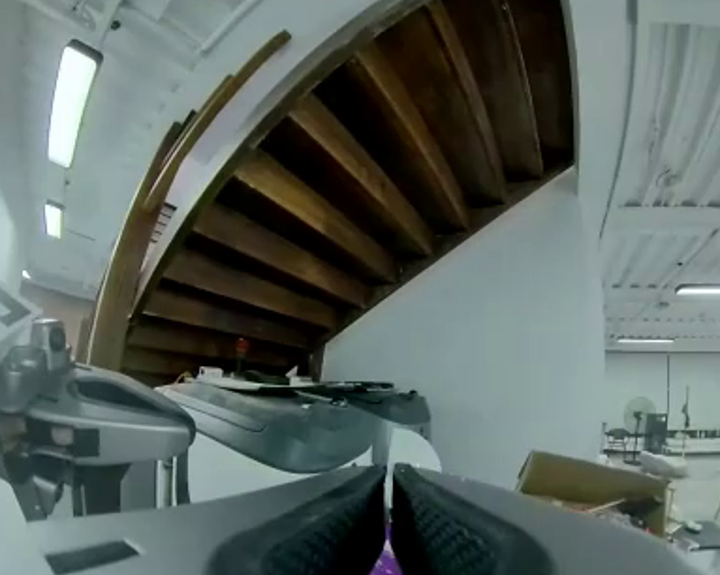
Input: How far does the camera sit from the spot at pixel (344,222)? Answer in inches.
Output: Approximately 56.0 in
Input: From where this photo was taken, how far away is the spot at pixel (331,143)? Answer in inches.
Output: Approximately 40.7 in
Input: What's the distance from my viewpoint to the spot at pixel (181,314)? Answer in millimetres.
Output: Approximately 1368 mm
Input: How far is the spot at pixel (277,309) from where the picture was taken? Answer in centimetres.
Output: Approximately 160.9 cm
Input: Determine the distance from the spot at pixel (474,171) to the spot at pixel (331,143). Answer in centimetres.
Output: Approximately 76.9 cm
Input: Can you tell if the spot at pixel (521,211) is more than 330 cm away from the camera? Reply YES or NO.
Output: NO
